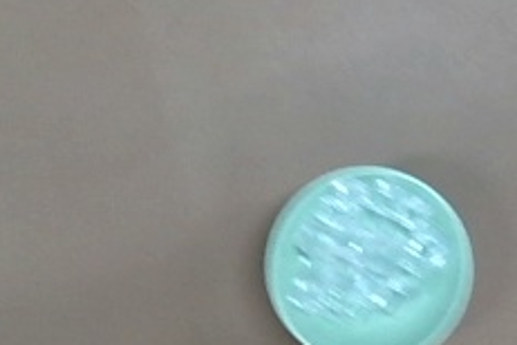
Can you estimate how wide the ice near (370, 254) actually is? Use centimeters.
roughly 10.7 centimeters
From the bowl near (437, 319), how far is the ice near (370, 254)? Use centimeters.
roughly 6.4 centimeters
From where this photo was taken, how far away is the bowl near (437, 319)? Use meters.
roughly 0.593 meters
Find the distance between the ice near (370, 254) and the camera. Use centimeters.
roughly 60.5 centimeters
